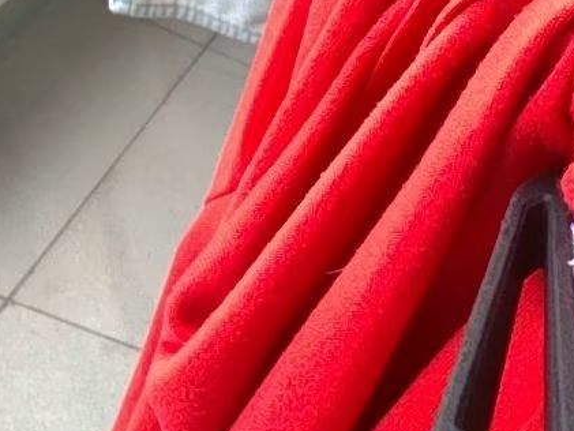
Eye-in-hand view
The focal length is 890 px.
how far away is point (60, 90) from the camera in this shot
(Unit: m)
Roughly 1.431 m
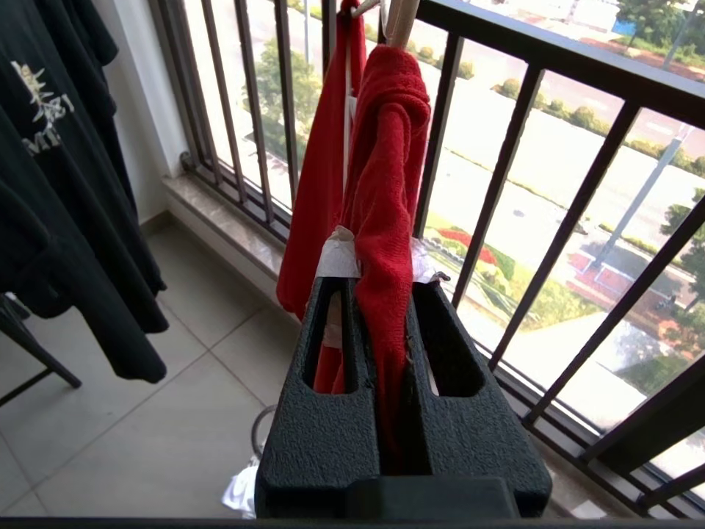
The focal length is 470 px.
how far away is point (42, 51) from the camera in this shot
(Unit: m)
Roughly 0.670 m
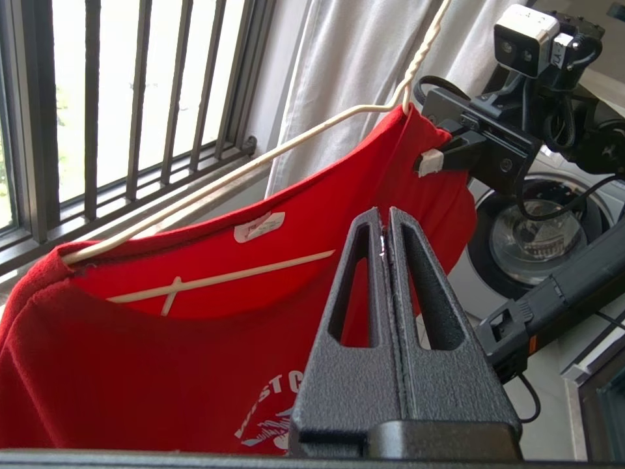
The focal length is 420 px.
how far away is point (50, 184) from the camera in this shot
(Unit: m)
Roughly 0.939 m
